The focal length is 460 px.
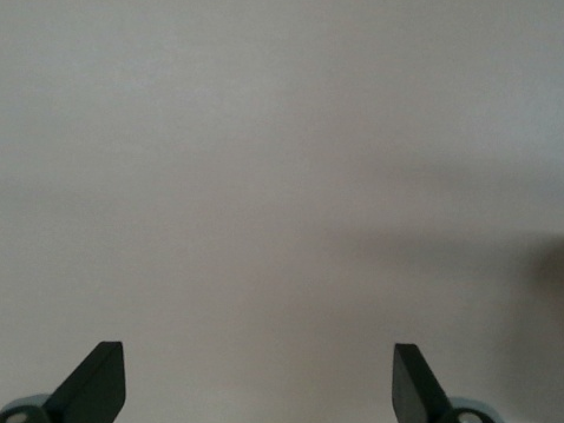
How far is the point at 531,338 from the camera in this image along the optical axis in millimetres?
586

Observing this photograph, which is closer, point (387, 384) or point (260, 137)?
point (260, 137)

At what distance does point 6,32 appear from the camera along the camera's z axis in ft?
1.83

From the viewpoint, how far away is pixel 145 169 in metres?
0.58

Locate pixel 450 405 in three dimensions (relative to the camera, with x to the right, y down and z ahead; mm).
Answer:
(44, 51, 119)

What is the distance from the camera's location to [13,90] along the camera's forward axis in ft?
1.88

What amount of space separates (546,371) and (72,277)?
2.085ft

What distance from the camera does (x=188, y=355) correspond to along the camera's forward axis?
623mm

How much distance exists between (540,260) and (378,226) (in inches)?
8.18

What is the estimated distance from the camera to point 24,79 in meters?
0.57

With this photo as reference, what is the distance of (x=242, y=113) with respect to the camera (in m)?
0.56

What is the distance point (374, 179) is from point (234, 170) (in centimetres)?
17.4

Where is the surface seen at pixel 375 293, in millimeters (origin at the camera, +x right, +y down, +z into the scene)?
(120, 106, 589)

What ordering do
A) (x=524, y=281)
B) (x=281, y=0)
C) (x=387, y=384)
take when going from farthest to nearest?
(x=387, y=384)
(x=524, y=281)
(x=281, y=0)

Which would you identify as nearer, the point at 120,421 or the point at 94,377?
the point at 94,377

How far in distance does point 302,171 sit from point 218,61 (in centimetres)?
16.8

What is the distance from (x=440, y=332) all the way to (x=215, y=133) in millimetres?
385

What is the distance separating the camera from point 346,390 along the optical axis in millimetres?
617

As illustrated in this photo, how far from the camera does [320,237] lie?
22.85 inches

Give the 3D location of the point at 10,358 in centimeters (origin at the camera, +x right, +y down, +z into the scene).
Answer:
(-37.9, 20.5, 64.3)

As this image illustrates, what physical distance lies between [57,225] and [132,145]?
150 mm

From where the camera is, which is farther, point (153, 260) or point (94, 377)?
point (153, 260)

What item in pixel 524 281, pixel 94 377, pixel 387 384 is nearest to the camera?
pixel 94 377
